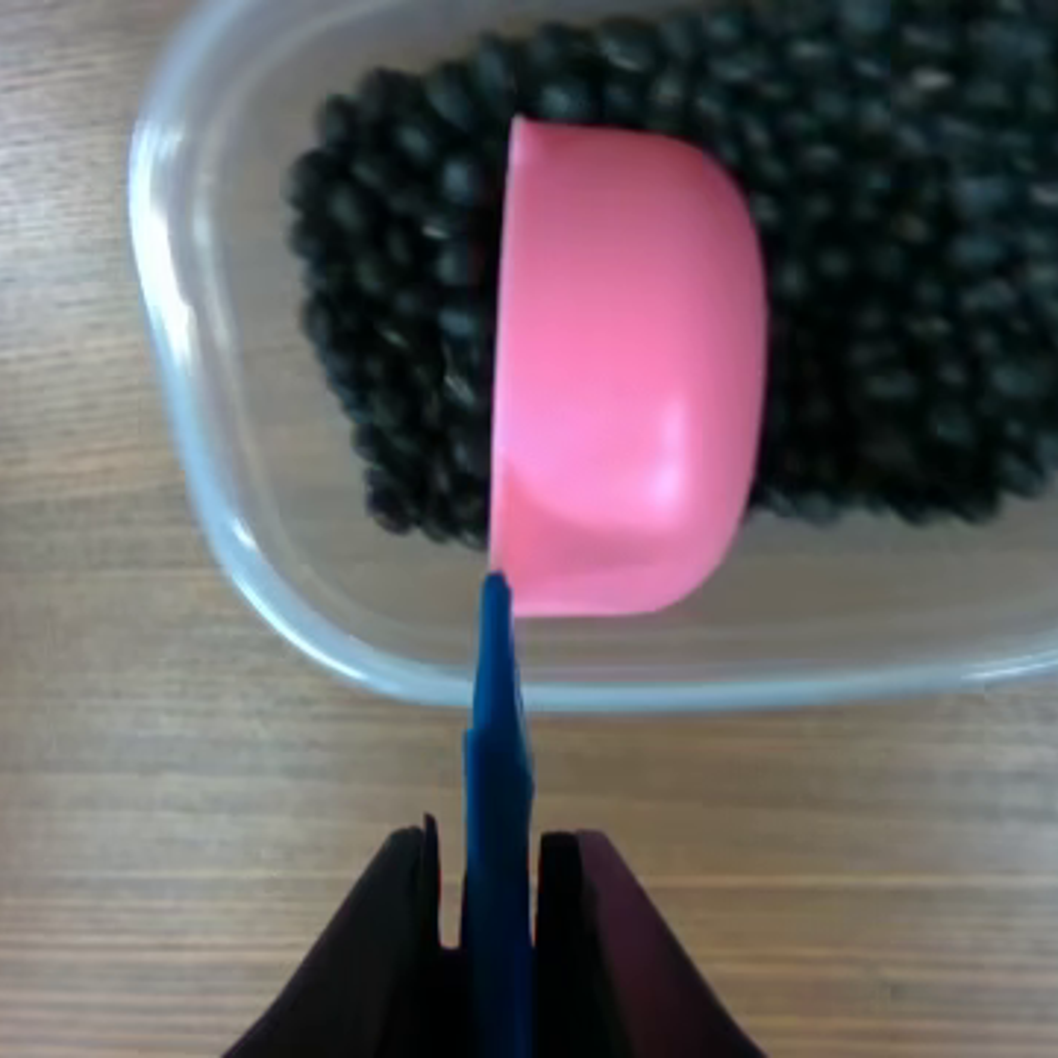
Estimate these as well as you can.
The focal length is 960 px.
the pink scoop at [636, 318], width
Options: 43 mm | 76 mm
43 mm
